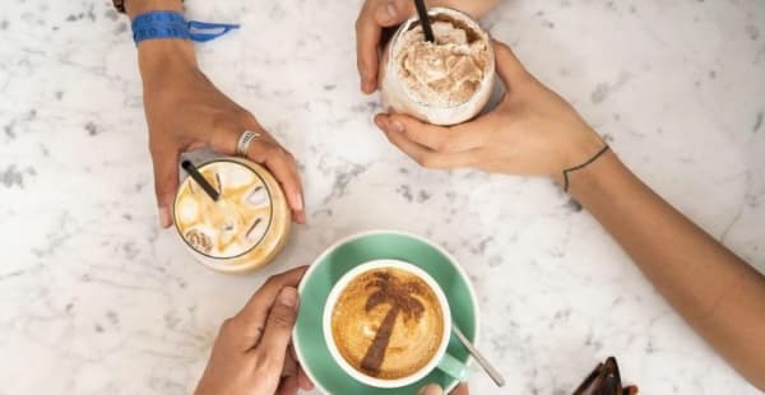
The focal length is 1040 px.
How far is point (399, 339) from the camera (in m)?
0.806
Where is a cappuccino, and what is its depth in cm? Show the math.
Location: (388, 323)
Edges: (337, 300), (439, 348)
Size in pixels = √((439 - 337)² + (348 - 300)²) = 113 px
True size ≈ 8.7 cm
Depth = focal length × true size / size in pixels = 1040 × 8.7 / 113 = 80.1 cm
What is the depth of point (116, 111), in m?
0.913
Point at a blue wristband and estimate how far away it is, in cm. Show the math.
Location: (176, 27)
Edges: (133, 26), (237, 28)
Size in pixels = √((237 - 133)² + (28 - 26)²) = 104 px
True size ≈ 9.1 cm
Depth = focal length × true size / size in pixels = 1040 × 9.1 / 104 = 91.0 cm
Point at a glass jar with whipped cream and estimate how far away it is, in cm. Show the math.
Location: (437, 69)
Edges: (383, 102), (490, 40)
Size in pixels = √((490 - 383)² + (102 - 40)²) = 124 px
True size ≈ 9.1 cm
Depth = focal length × true size / size in pixels = 1040 × 9.1 / 124 = 76.3 cm
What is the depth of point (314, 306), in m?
0.830
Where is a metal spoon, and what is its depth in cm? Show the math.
Location: (480, 358)
Edges: (451, 324), (502, 385)
Size in pixels = √((502 - 451)² + (385 - 324)²) = 80 px
True size ≈ 6.2 cm
Depth = focal length × true size / size in pixels = 1040 × 6.2 / 80 = 80.6 cm
